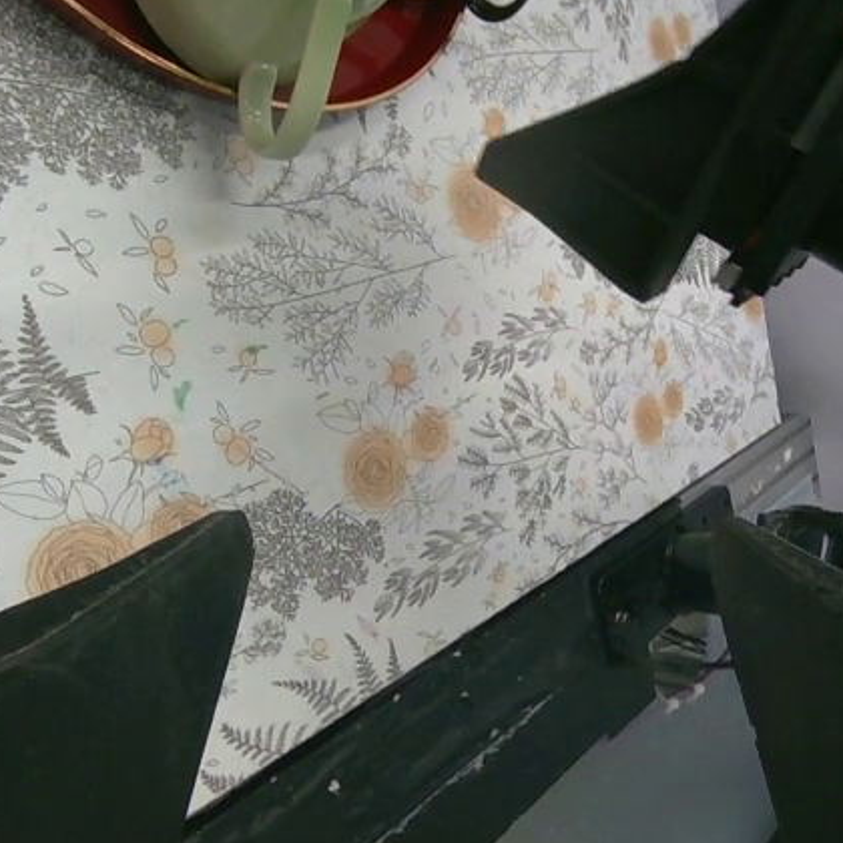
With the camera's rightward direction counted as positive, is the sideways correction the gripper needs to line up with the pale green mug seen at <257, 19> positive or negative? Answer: Negative
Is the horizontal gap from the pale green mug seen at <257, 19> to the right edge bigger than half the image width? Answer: Yes
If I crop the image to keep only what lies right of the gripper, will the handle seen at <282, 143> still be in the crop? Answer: No
